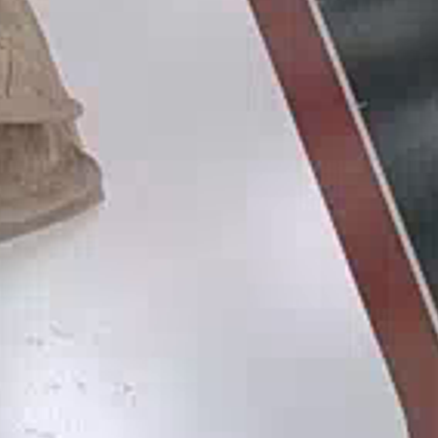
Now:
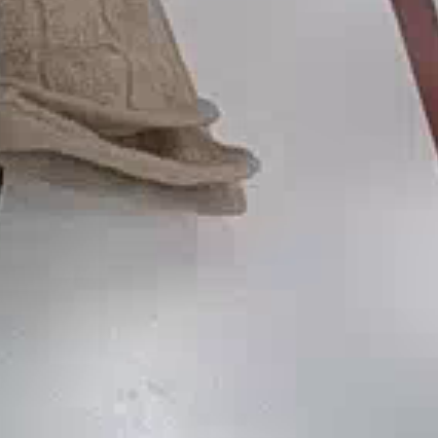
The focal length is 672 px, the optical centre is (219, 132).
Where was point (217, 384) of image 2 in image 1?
[107, 334]
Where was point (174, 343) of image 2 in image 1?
[66, 303]
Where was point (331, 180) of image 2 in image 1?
[197, 156]
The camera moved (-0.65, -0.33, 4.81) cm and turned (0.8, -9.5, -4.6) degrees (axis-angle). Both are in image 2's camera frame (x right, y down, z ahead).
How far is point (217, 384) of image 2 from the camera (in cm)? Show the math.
In image 1: (107, 334)
Lens distortion: small
With the camera's turn undone = (107, 334) rotated by (-0.8, 9.5, 4.6) degrees = (203, 336)
Disparity in y = 336 - 384 = -48 px
Pixels from centre = 336 - 132 = 204 px
Depth = (focal length * move down - pixels from centre * move ahead) / disparity = (672 * (-0.33) - 204 * 4.81) / (-48) = (-221.76 - 981.24) / (-48) = -1203 / (-48) = 25.1 cm
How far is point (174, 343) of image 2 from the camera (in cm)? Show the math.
In image 1: (66, 303)
Lens distortion: small
With the camera's turn undone = (66, 303) rotated by (-0.8, 9.5, 4.6) degrees = (166, 300)
Disparity in y = 300 - 343 = -43 px
Pixels from centre = 300 - 132 = 168 px
Depth = (focal length * move down - pixels from centre * move ahead) / disparity = (672 * (-0.33) - 168 * 4.81) / (-43) = (-221.76 - 808.08) / (-43) = -1029.84 / (-43) = 23.9 cm
